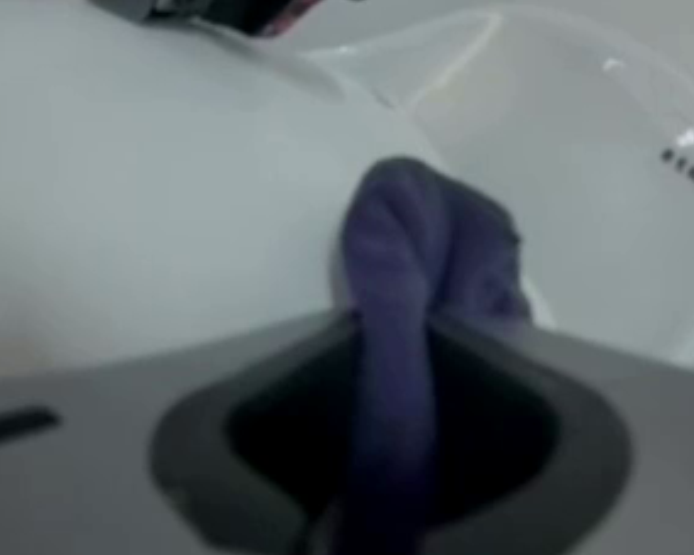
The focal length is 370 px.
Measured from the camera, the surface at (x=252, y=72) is 9 inches away.
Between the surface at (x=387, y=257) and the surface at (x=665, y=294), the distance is 8 inches.
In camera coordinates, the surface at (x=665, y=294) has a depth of 7 inches.
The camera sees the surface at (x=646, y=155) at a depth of 8 inches.
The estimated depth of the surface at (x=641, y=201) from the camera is 8 inches.
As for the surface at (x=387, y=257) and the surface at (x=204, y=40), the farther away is the surface at (x=204, y=40).
